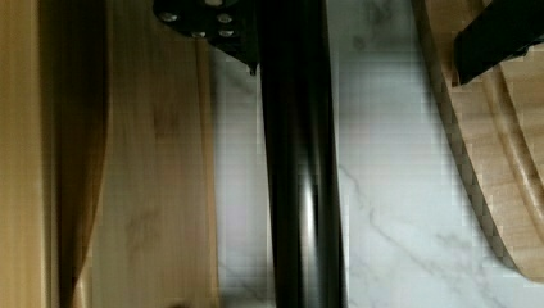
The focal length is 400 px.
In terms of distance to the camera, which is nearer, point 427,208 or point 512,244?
point 512,244

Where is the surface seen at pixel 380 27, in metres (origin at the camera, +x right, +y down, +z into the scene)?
(0.052, -0.062, 0.202)

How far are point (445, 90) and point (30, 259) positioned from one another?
0.17m

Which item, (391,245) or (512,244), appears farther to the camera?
(391,245)

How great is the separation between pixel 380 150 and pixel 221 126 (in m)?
0.08

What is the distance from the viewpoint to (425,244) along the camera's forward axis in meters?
0.20

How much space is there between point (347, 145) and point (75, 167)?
13.8 cm

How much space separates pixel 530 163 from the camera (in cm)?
17.6

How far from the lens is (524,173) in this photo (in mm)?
176

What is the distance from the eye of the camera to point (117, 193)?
0.11m

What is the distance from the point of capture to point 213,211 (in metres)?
0.20

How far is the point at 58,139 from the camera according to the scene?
0.09 metres

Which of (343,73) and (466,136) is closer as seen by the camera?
(466,136)

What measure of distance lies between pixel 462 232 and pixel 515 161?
0.04m

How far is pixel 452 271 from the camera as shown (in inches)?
7.70

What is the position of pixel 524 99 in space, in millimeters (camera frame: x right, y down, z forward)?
(110, -22, 177)

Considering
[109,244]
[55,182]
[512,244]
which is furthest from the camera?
[512,244]

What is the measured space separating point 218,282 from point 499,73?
16.8 cm

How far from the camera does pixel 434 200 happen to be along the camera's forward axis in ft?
0.65

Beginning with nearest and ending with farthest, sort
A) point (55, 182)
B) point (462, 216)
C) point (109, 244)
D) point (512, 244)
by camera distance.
point (55, 182)
point (109, 244)
point (512, 244)
point (462, 216)

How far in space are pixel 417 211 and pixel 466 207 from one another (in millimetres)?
23

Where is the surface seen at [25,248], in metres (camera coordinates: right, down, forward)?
(-0.051, 0.020, 0.080)

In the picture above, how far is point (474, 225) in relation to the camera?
195mm
